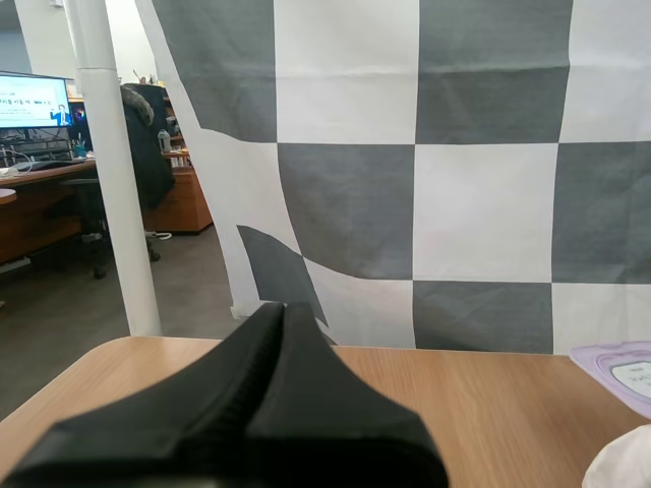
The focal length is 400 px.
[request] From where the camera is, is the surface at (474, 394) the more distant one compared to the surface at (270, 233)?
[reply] No.
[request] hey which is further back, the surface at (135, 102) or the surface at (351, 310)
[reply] surface at (135, 102)
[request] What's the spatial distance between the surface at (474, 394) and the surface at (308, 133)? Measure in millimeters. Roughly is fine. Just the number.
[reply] 322
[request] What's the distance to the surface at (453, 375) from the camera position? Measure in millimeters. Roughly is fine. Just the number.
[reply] 408
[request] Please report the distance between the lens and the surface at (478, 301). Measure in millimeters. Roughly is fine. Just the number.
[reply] 452
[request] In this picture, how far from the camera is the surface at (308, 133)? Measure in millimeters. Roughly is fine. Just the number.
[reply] 444
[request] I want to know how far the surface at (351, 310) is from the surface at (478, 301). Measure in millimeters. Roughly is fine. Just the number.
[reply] 148
